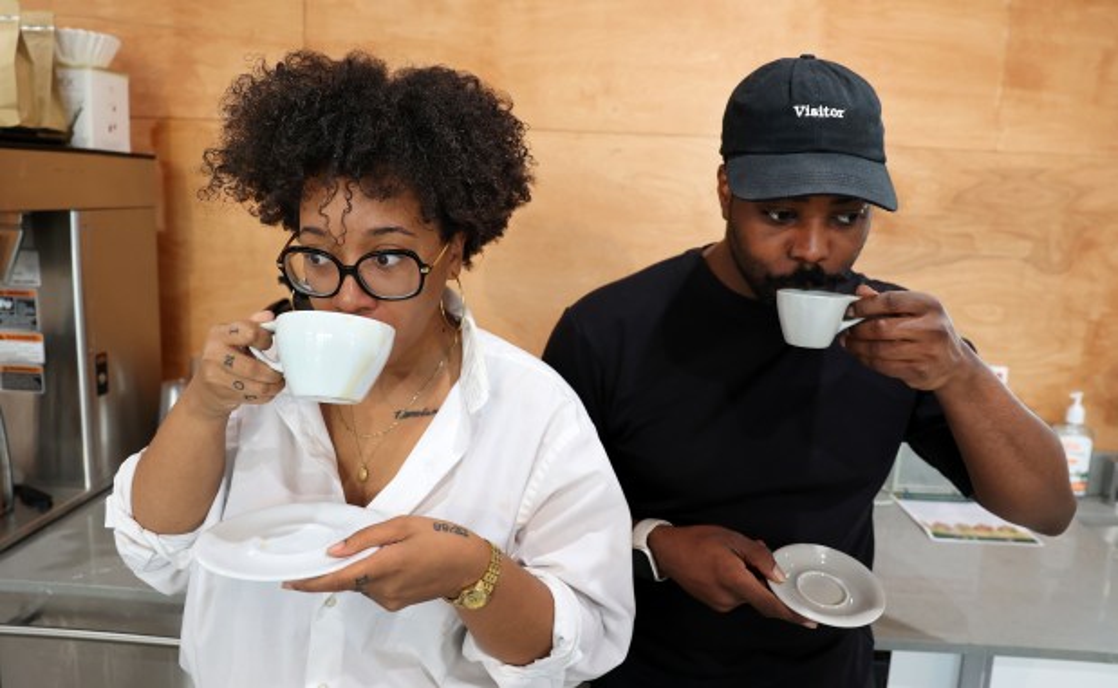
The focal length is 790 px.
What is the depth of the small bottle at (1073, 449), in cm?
188.5
